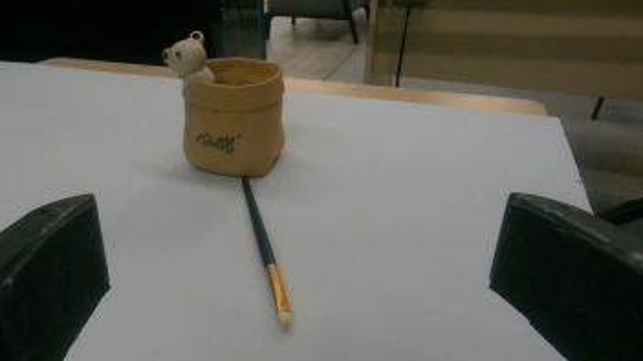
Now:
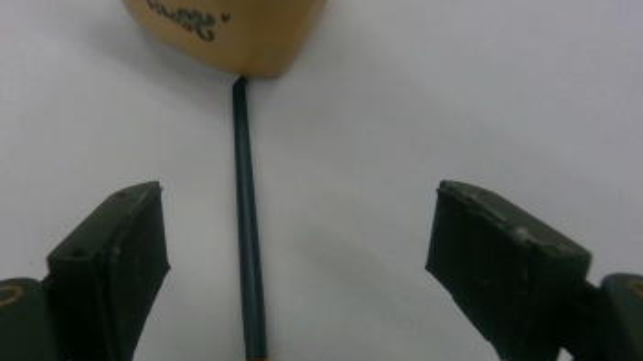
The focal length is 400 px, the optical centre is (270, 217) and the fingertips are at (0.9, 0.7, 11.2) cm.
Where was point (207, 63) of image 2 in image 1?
[227, 173]
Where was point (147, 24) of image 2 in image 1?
[199, 158]
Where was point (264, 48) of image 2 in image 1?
[258, 154]
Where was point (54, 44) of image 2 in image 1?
[146, 179]
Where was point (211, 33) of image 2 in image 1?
[232, 148]
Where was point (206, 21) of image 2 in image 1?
[230, 141]
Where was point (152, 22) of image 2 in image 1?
[202, 154]
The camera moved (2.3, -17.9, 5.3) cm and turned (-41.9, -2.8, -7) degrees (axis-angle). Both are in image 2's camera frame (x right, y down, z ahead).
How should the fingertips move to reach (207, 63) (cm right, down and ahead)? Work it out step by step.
Match in image 1: (227, 173)
Lens distortion: small
Corrected for the turn = (227, 173) rotated by (41.9, 2.8, 7) degrees = (265, -235)
Shift in y = -235 - 63 = -298 px
Pixels from centre = -235 - 217 = -452 px
Depth = (focal length · move down - pixels from centre · move ahead) / shift = (400 · (-17.9) - (-452) · 5.3) / (-298) = (-7160 - (-2395.6)) / (-298) = -4764.4 / (-298) = 16.0 cm
Right of the camera = (x - centre x) · depth / focal length = (207 - 270) · 16.0 / 400 = -2.5 cm
Down from the camera = (y - centre y) · depth / focal length = (63 - 217) · 16.0 / 400 = -6.2 cm
Offset = (right, down, depth) - fingertips = (-2.5, -6.2, 16.0) - (0.9, 0.7, 11.2) = (-3.4, -6.9, 4.8) cm
If I closed now, would that point be between the fingertips? no
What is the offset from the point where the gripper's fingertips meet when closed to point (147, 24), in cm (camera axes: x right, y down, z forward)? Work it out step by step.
Match in image 1: (199, 158)
Lens distortion: small
Corrected for the turn = (199, 158) rotated by (41.9, 2.8, 7) degrees = (224, -276)
Shift in y = -276 - 24 = -300 px
Pixels from centre = -276 - 217 = -493 px
Depth = (focal length · move down - pixels from centre · move ahead) / shift = (400 · (-17.9) - (-493) · 5.3) / (-300) = (-7160 - (-2612.9)) / (-300) = -4547.1 / (-300) = 15.2 cm
Right of the camera = (x - centre x) · depth / focal length = (147 - 270) · 15.2 / 400 = -4.7 cm
Down from the camera = (y - centre y) · depth / focal length = (24 - 217) · 15.2 / 400 = -7.3 cm
Offset = (right, down, depth) - fingertips = (-4.7, -7.3, 15.2) - (0.9, 0.7, 11.2) = (-5.6, -8.0, 4.0) cm
If I closed now, would that point be between the fingertips? no
